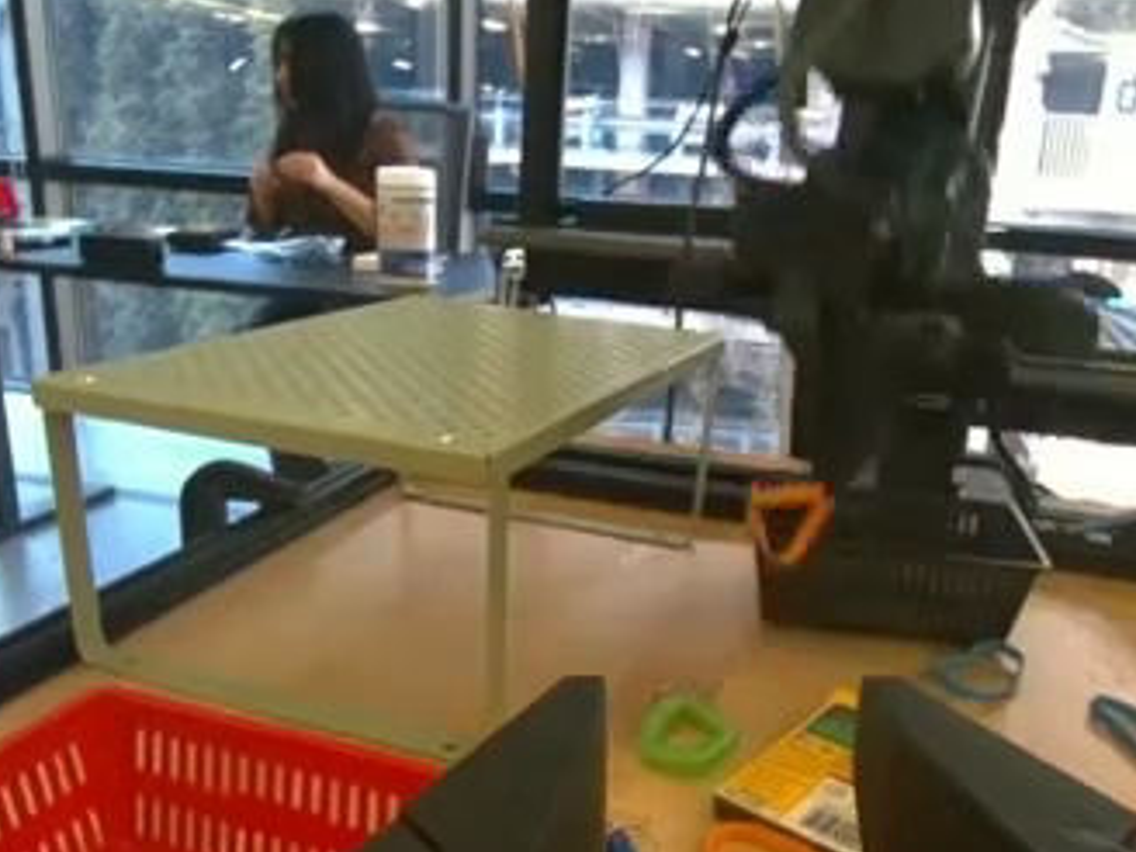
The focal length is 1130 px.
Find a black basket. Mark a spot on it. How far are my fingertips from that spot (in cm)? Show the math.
Where the fingertips would meet: at (727, 730), depth ~ 11.0 cm
Black basket: at (916, 569), depth ~ 57.3 cm
Ahead = object depth - fingertip depth = 57.3 - 11.0 = 46.3 cm
Right of the fingertips ~ 13.9 cm
Down from the fingertips ~ -0.1 cm
Total distance = sqrt(ahead**2 + right**2 + down**2) = sqrt(46.3**2 + 13.9**2 + (-0.1)**2) = 48.3 cm
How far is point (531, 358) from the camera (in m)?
0.569
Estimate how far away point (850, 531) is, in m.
0.623
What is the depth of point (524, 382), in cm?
51.7
